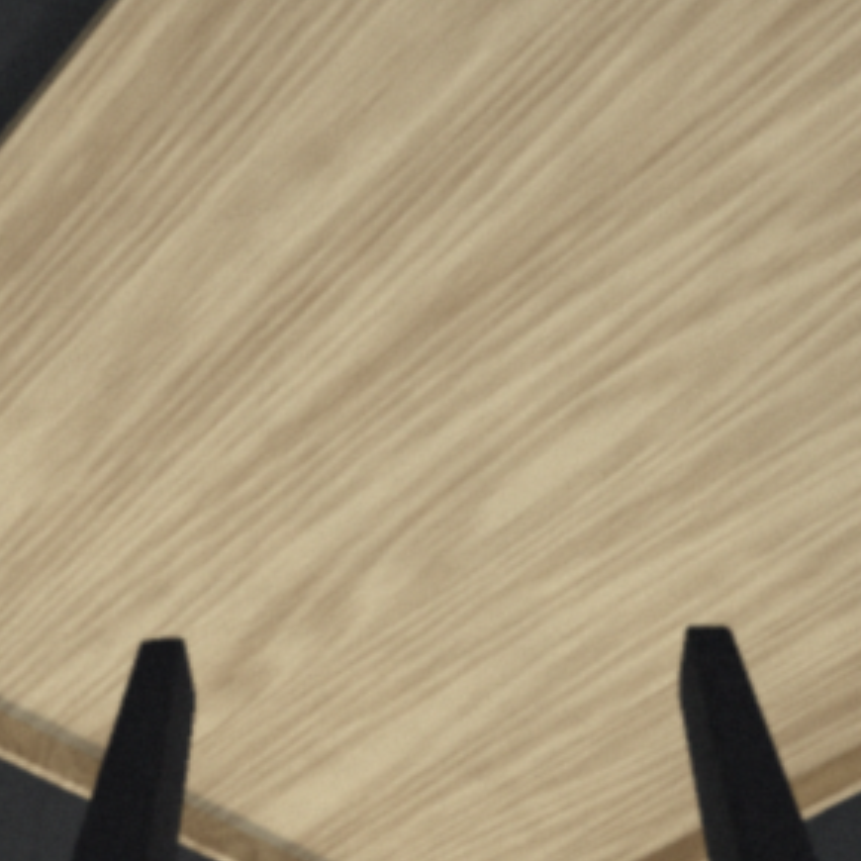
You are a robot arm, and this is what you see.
Is the gripper lined up with the tray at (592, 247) to within 1 inch?
No
I need to line up with the surface at (494, 705). How far sideways in inches?
0.7 inches to the right
